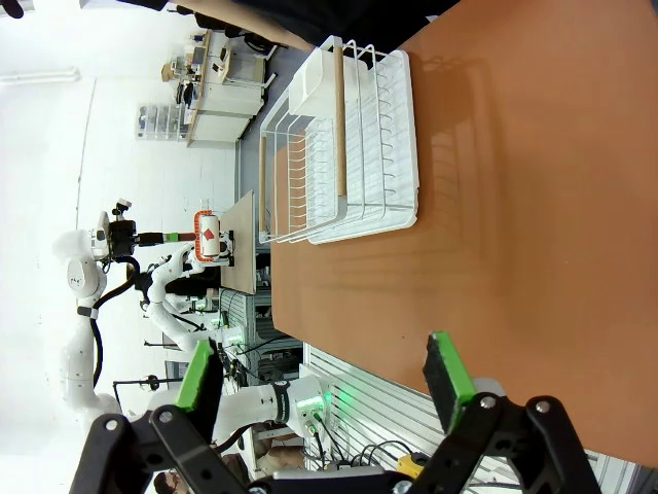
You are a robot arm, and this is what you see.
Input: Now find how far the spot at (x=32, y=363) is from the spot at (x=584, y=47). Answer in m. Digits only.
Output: 4.205
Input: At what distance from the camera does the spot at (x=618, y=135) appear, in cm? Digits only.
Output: 28.5
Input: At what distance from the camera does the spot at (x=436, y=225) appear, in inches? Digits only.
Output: 22.1
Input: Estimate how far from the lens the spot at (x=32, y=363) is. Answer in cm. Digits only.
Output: 269.6
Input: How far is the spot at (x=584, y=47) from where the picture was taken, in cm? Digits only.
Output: 30.4
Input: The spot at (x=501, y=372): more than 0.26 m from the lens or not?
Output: yes
